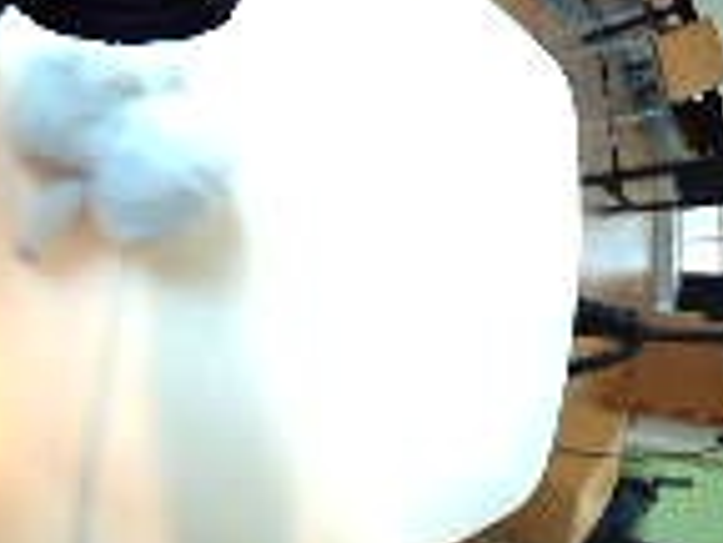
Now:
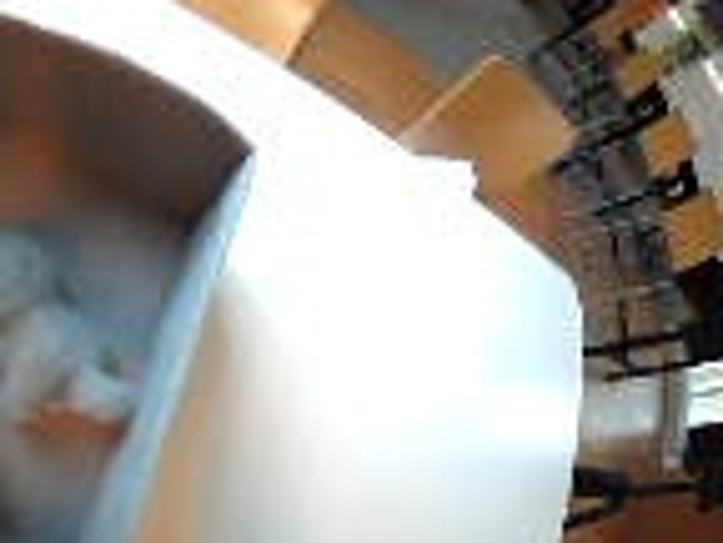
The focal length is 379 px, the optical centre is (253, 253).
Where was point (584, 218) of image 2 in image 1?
[572, 41]
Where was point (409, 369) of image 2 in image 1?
[324, 134]
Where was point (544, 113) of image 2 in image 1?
out of view
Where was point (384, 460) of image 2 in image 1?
[291, 273]
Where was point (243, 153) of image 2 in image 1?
out of view
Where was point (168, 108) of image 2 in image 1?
out of view
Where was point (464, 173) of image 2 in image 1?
out of view
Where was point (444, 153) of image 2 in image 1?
out of view
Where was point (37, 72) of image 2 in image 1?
out of view
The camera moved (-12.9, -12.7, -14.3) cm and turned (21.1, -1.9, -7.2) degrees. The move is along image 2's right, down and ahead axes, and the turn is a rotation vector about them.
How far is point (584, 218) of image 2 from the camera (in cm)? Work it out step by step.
Same point in image 1: (572, 41)
Lens distortion: too large to triangulate
Depth by eye ≈ 212.6 cm
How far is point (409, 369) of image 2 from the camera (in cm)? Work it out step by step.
Same point in image 1: (324, 134)
Lens distortion: too large to triangulate
Depth by eye ≈ 46.3 cm
